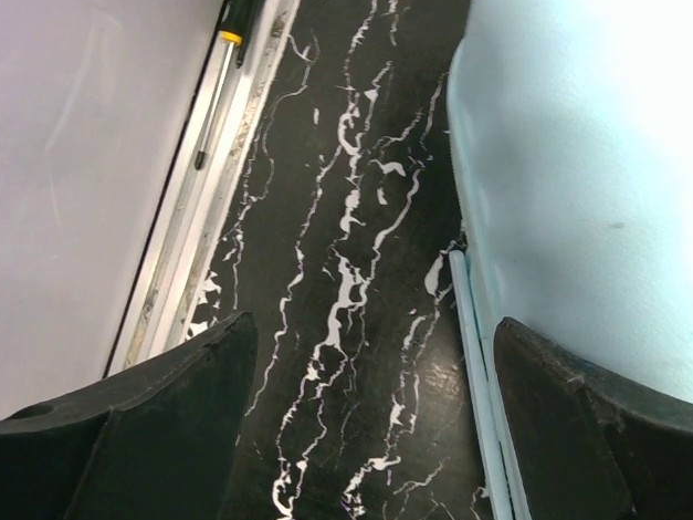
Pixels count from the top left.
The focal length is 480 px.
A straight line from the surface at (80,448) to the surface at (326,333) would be 10.7 inches long.
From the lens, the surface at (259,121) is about 12.9 inches away.
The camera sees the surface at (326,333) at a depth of 13.2 inches.
